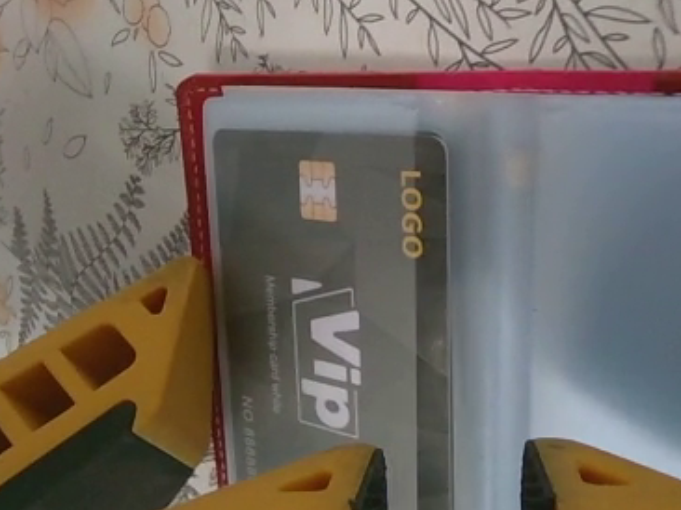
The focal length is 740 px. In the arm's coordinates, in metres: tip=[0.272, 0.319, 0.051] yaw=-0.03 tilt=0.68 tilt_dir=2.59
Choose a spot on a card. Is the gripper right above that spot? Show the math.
Card: pixel (333, 324)
Spot straight below the gripper: (564, 400)
Gap right in the image ≈ -0.046 m
Gap up in the image ≈ 0.006 m
Image right, in the arm's axes = (cos(yaw), sin(yaw)) = (cos(-0.03), sin(-0.03)) = (1.000, -0.030)
Image up, in the arm's axes = (-sin(yaw), cos(yaw)) = (0.030, 1.000)
Move = gap right × image right + gap up × image up = -0.046 × (1.000, -0.030) + 0.006 × (0.030, 1.000) = (-0.046, 0.007) m
New position = tip + move = (0.272, 0.319) + (-0.046, 0.007) = (0.226, 0.326) m
Distance to move = √((-0.046)² + 0.007²) = 0.047 m
Lined up (within 0.02 m)? 0.047 ≥ 0.02, so no
